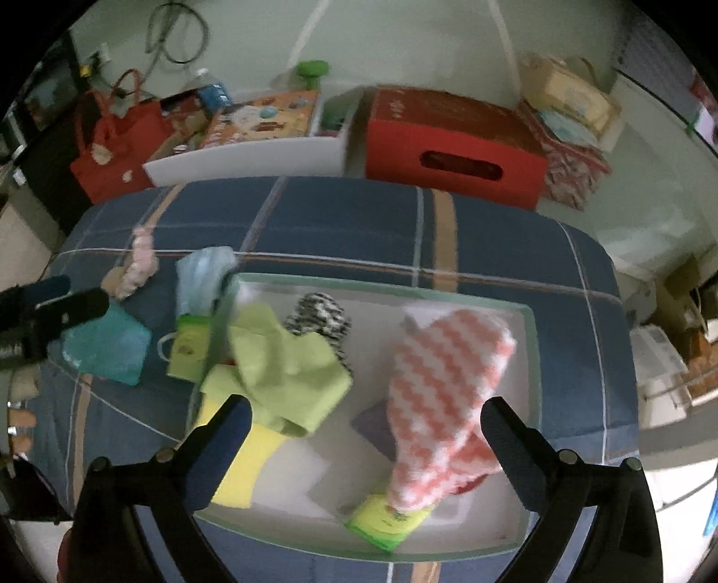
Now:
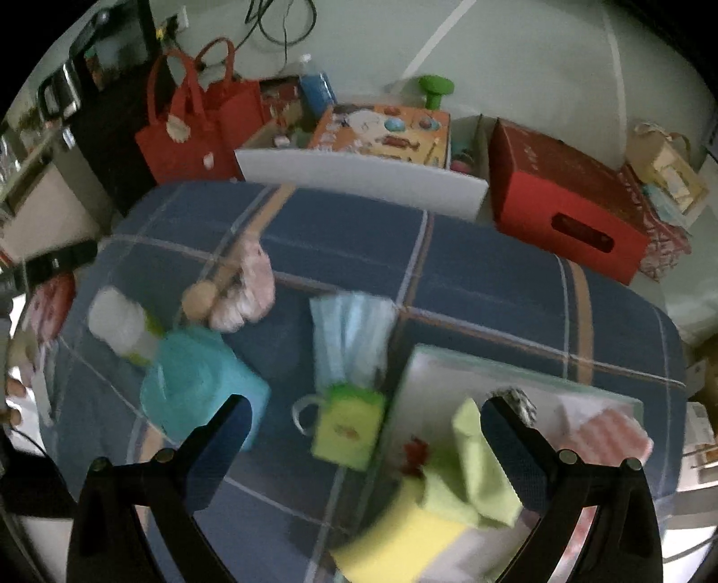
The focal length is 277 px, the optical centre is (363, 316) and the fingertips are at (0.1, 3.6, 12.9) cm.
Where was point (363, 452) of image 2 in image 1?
[199, 365]
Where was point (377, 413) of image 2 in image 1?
[207, 332]
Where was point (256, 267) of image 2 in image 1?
[140, 246]
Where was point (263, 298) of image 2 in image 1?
[145, 266]
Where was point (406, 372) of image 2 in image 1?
[224, 295]
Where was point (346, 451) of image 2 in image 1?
[187, 367]
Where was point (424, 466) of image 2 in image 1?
[217, 364]
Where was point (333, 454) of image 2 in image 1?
[179, 372]
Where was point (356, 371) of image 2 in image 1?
[199, 305]
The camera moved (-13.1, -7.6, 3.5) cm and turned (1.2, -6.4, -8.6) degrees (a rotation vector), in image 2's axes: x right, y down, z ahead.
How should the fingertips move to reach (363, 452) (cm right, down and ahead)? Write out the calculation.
Same point in image 1: (199, 365)
Lens distortion: too large to triangulate
Depth ≈ 19.6 cm
Right of the camera ≈ 0.0 cm
Down from the camera ≈ 10.6 cm
Offset = (right, down, depth) - fingertips = (0.0, 10.6, 19.6) - (0.1, 3.6, 12.9) = (-0.1, 7.0, 6.7) cm
If I closed now, would that point be between the fingertips? no
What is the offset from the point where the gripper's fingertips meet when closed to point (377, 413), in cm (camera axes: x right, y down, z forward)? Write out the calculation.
Same point in image 1: (207, 332)
Lens distortion: too large to triangulate
Depth ≈ 20.7 cm
Right of the camera ≈ 1.1 cm
Down from the camera ≈ 7.6 cm
Offset = (right, down, depth) - fingertips = (1.1, 7.6, 20.7) - (0.1, 3.6, 12.9) = (1.0, 4.0, 7.8) cm
If I closed now, would that point be between the fingertips? no
